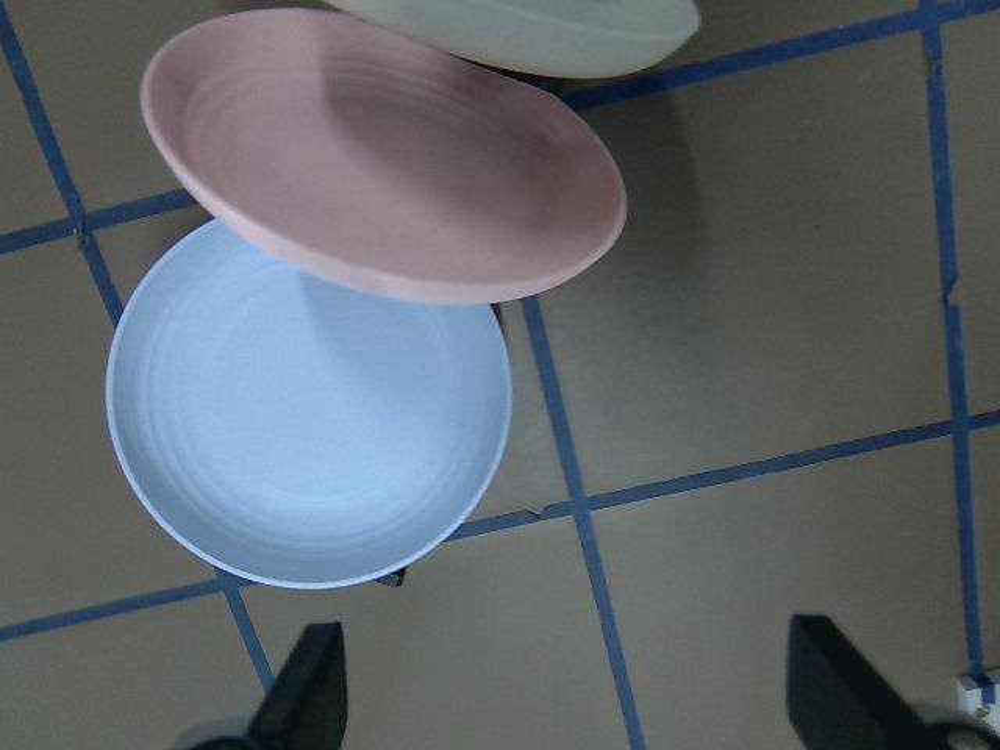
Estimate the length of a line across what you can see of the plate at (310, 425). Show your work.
True size ≈ 20.2 cm
Opposite edges: (109, 362), (490, 480)
Apparent size = √((490 − 109)² + (480 − 362)²) = 399 px
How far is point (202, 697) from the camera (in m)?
0.501
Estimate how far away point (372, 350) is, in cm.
41.3
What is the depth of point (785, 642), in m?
0.494
